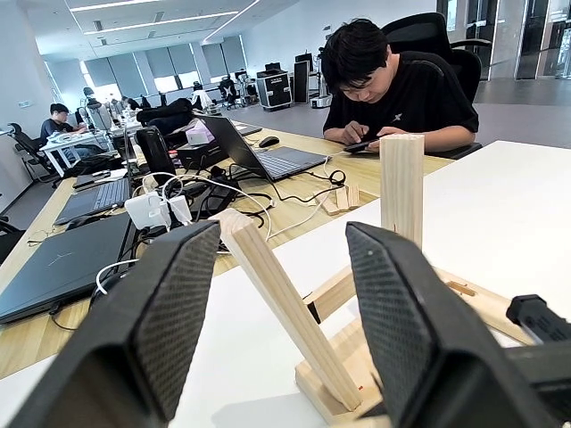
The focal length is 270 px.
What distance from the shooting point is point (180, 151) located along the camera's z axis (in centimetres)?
117.6

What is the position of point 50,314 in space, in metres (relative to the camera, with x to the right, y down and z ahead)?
(-0.420, 0.169, 0.487)

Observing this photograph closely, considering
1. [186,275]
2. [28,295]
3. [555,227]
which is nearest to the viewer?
[186,275]

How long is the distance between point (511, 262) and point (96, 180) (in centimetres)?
150.5

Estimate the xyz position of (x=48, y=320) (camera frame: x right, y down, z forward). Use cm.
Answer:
(-41.7, 17.8, 47.9)

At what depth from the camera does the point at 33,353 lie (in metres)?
0.416

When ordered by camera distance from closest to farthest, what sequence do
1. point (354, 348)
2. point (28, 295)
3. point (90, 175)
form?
point (354, 348) → point (28, 295) → point (90, 175)

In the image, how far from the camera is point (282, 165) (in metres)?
0.982

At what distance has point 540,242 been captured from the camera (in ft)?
1.378

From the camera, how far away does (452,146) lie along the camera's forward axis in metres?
0.839

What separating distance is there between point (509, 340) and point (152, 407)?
37.5 centimetres

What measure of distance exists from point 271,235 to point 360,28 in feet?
2.196

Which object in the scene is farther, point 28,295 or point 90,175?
point 90,175

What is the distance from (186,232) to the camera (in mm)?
86

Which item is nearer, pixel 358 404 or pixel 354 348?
pixel 358 404

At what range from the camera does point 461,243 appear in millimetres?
451

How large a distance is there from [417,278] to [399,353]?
1.8cm

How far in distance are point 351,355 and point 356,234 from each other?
24.6cm

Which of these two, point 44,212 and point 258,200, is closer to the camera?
point 258,200

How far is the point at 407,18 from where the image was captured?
102.3 cm

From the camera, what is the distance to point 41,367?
1.244 feet

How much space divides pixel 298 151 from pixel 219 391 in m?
0.946

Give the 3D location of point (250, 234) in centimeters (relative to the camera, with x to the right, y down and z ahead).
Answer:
(-2.1, 0.9, 16.8)
